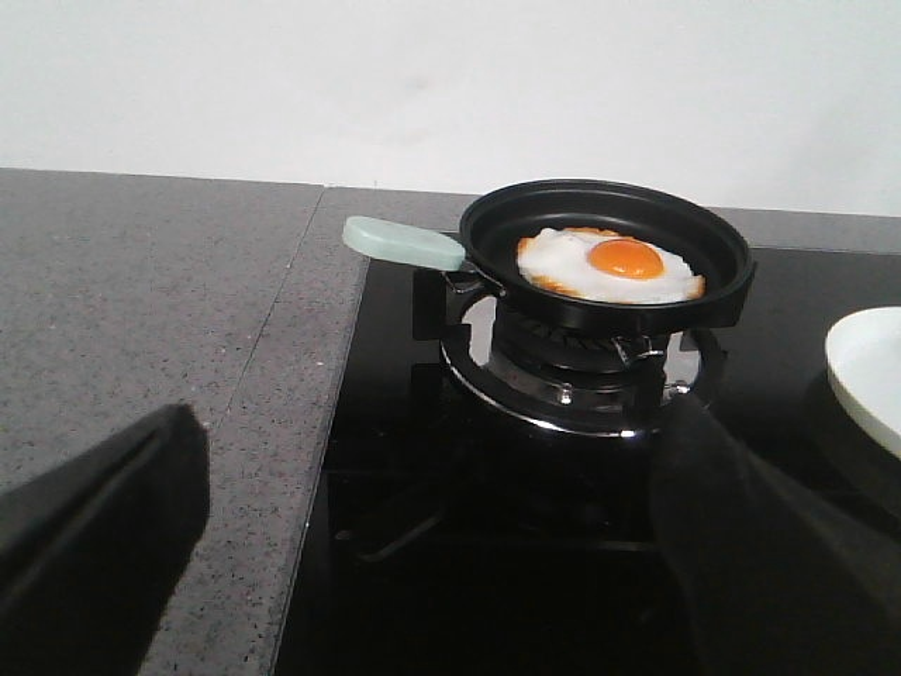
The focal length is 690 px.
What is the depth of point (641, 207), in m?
0.468
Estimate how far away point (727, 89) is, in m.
0.636
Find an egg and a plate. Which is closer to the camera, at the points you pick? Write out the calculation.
Egg: pixel (589, 264), depth: about 40.2 cm
Plate: pixel (865, 338), depth: about 45.9 cm
Comparison: 40.2 < 45.9
Closer to the camera: egg
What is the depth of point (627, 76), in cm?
62.9
